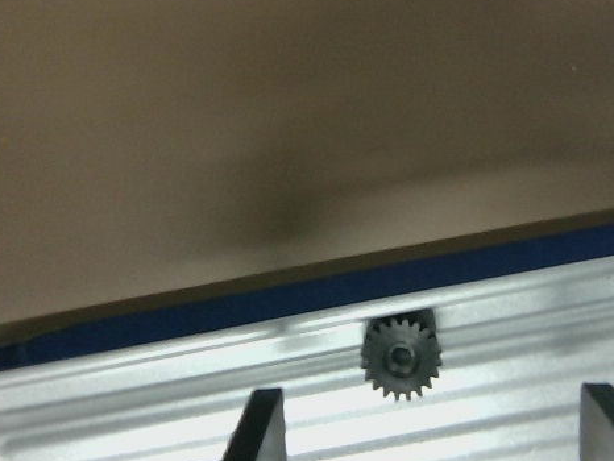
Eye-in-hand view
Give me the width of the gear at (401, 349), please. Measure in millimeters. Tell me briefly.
The physical width of the gear at (401, 349) comes out to 20 millimeters.
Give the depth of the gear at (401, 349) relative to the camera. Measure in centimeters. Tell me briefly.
The range from the camera to the gear at (401, 349) is 16.0 centimeters.
